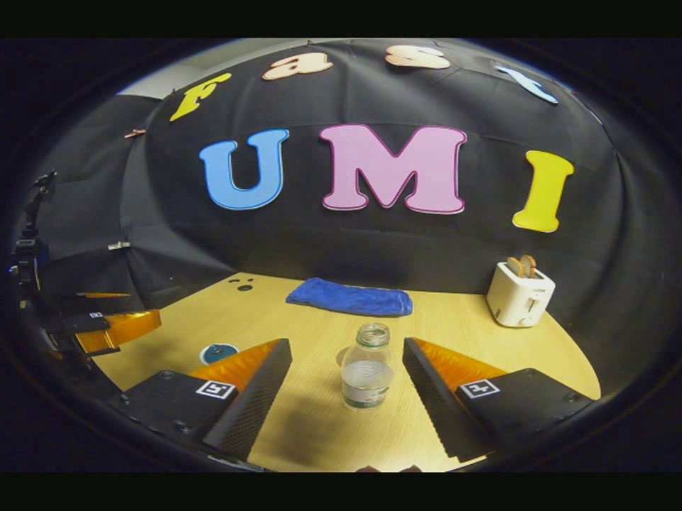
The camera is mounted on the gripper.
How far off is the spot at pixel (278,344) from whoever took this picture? About 12.9 centimetres
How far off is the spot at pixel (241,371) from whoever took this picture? About 9.2 centimetres
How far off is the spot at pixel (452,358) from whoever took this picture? About 10.2 centimetres
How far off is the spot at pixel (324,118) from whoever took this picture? About 55.8 centimetres
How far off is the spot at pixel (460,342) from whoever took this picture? About 45.9 centimetres
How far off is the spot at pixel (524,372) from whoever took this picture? About 6.8 centimetres
